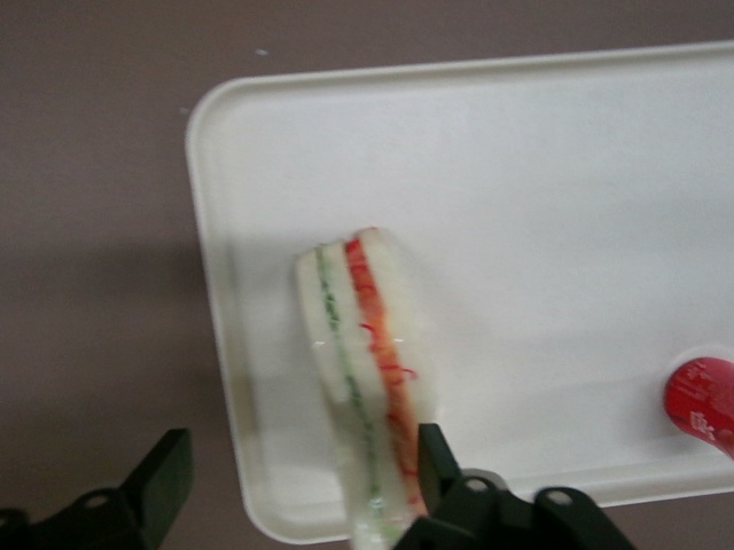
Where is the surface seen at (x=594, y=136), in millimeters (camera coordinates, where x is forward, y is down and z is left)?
(244, -80, -124)

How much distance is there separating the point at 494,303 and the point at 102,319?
0.222 metres

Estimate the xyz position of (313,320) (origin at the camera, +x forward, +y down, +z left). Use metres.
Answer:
(0.194, 0.017, 0.025)

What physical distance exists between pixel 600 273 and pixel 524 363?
6.9 centimetres

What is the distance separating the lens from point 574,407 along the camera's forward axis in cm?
27.3

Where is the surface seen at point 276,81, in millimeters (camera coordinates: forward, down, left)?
(228, -103, 48)

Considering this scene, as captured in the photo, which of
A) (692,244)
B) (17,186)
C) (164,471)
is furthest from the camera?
(692,244)

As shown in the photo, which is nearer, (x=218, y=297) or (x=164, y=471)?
(x=164, y=471)

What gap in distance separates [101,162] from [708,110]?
0.330 m

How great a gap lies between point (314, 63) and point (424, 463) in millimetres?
199

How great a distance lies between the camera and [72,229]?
0.238 m

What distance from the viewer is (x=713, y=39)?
23.9 cm

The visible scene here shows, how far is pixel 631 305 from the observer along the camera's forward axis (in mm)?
263

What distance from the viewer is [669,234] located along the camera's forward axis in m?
0.256

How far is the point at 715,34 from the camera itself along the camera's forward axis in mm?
239

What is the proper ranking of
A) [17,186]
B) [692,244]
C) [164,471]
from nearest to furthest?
[164,471], [17,186], [692,244]

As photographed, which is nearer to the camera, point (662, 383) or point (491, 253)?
point (491, 253)

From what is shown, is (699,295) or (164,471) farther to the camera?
(699,295)

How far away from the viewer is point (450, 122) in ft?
0.782

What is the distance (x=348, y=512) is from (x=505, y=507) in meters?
0.091

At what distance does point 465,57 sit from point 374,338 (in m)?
0.158

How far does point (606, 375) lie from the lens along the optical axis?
27.0 centimetres

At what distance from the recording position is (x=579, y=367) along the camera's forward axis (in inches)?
10.55
